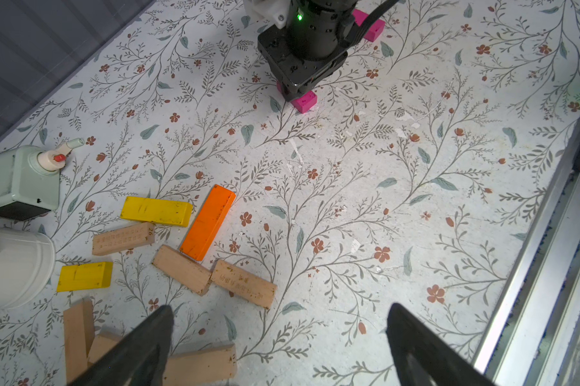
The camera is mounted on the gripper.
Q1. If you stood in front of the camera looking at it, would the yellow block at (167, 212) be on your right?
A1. Yes

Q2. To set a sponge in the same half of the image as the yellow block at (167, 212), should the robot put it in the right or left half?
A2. Left

